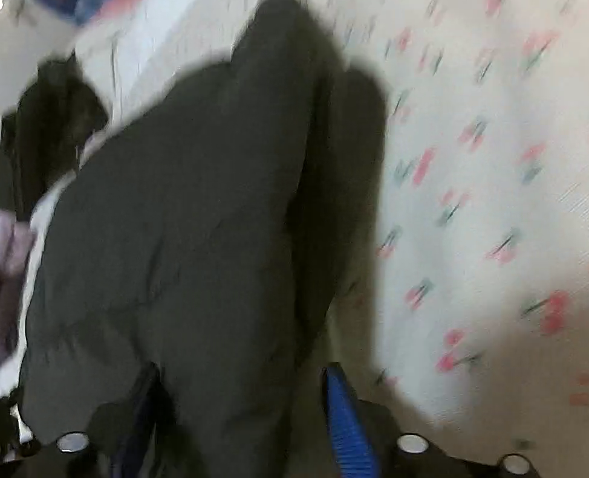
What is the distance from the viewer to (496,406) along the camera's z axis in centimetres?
10.2

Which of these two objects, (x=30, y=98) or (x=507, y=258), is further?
(x=30, y=98)

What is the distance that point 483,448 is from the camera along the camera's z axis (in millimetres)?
101

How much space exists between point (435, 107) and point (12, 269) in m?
0.863

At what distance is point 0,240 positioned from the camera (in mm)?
651

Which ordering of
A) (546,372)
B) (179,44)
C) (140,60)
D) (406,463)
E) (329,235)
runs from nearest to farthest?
(406,463) < (546,372) < (329,235) < (179,44) < (140,60)

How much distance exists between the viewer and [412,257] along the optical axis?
13.6 cm

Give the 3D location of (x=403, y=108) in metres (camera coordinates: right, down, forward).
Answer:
(0.051, -0.060, 0.160)

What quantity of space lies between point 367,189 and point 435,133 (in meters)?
0.039

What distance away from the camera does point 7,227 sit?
2.215ft

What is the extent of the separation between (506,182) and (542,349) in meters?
0.057

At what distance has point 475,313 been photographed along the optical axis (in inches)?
4.45

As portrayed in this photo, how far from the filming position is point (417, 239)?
0.137m

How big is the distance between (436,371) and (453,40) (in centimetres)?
14.3

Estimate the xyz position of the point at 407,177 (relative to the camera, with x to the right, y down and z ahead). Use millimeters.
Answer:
(47, -25, 147)

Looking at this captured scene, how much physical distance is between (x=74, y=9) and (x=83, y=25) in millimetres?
72

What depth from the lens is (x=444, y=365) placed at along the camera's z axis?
11.9cm

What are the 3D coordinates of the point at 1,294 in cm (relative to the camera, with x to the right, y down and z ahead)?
(-62.5, 10.7, 61.2)

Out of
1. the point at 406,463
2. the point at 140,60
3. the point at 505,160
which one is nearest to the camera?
the point at 406,463

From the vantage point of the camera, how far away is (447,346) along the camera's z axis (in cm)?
11.8

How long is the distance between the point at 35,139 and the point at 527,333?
1031 mm

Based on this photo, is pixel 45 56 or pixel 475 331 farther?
pixel 45 56

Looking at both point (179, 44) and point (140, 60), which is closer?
point (179, 44)
